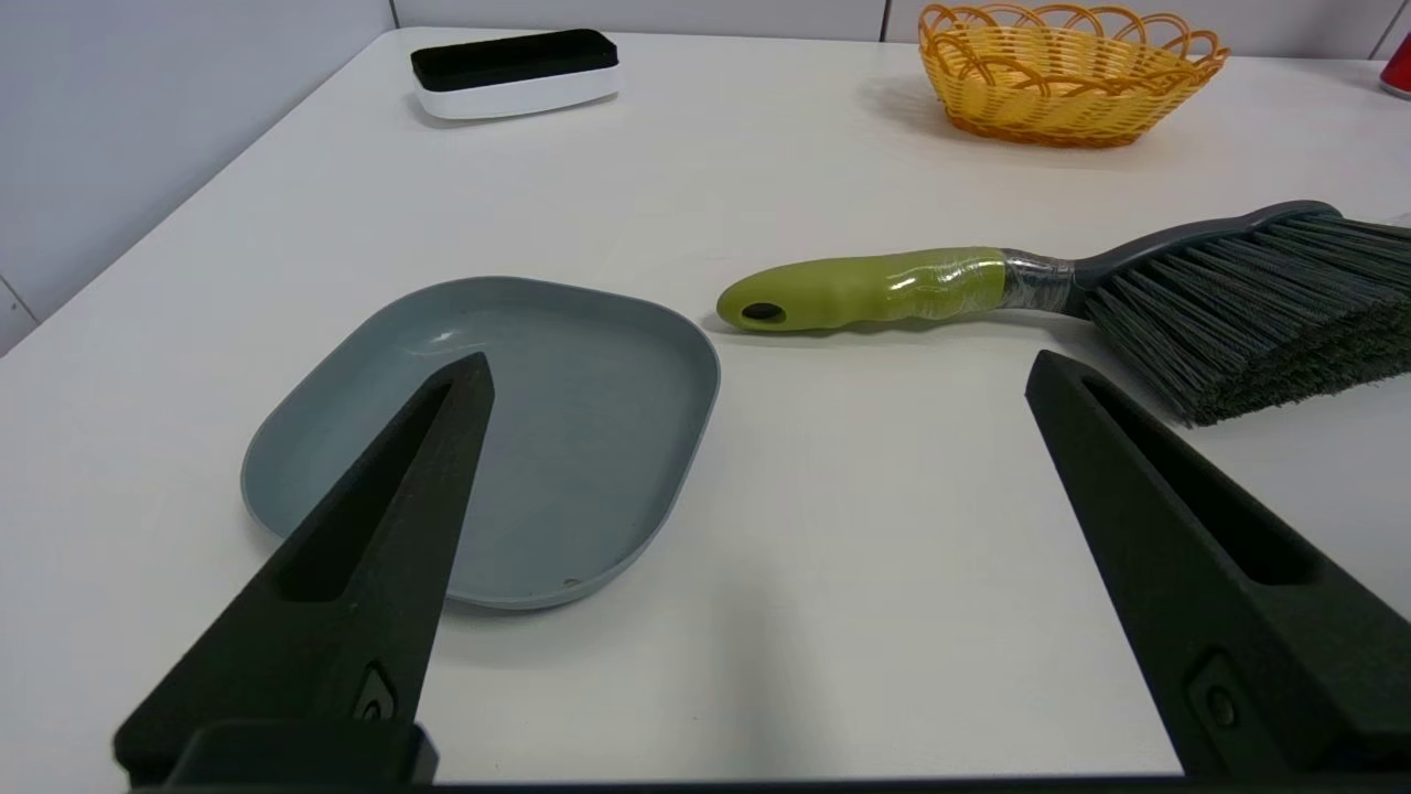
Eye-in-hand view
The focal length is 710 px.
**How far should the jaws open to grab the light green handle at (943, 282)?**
Approx. 1.0 inches.

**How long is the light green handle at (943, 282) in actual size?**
Approx. 4.5 inches.

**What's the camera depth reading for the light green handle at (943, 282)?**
Approx. 11.1 inches.

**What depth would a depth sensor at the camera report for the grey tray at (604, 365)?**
Approx. 10.4 inches.

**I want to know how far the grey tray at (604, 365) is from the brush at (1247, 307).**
Approx. 9.1 inches.

